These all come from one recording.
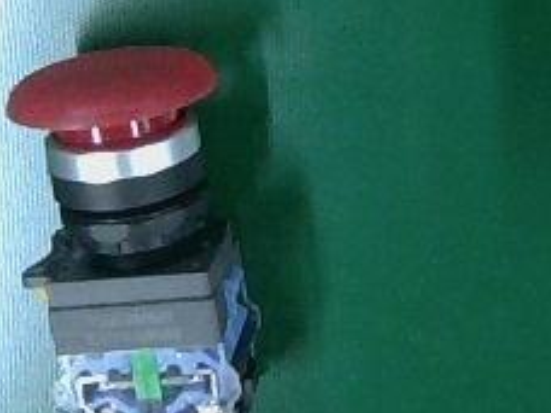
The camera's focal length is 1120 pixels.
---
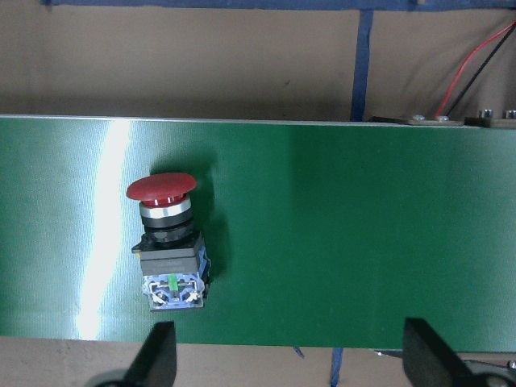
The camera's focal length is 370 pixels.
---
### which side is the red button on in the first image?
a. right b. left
b

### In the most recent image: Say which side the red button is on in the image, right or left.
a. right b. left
b

